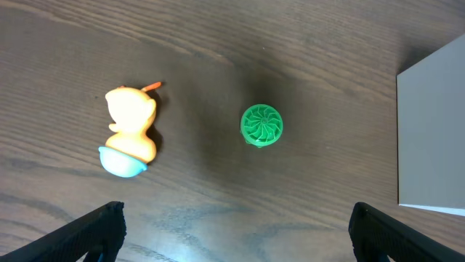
Which is horizontally closer to the image's left edge, the yellow toy seen at (128,151) or the green round toy seen at (262,126)?
a. the yellow toy
b. the green round toy
a.
If you widened the canvas to add room next to the yellow toy seen at (128,151) on the side away from the green round toy seen at (262,126), which edge would you extend, left or right?
a. right
b. left
b.
